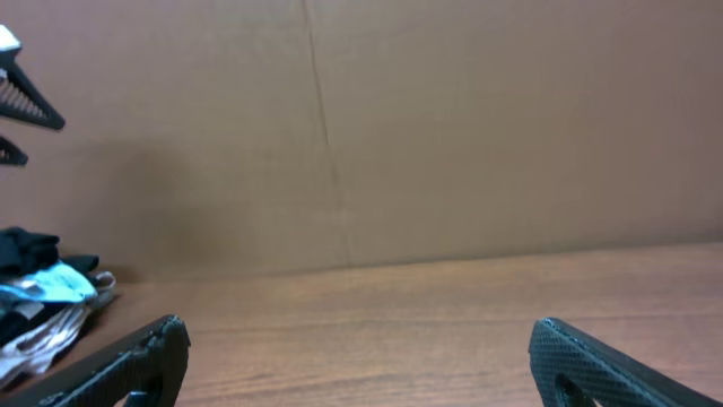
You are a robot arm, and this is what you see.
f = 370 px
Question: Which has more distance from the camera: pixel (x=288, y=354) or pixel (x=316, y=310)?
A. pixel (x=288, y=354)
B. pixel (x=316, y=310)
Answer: B

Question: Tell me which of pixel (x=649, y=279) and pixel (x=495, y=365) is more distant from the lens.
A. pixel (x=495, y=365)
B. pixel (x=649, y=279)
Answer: B

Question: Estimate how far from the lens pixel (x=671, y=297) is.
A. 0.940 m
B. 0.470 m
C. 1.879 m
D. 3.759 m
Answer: B

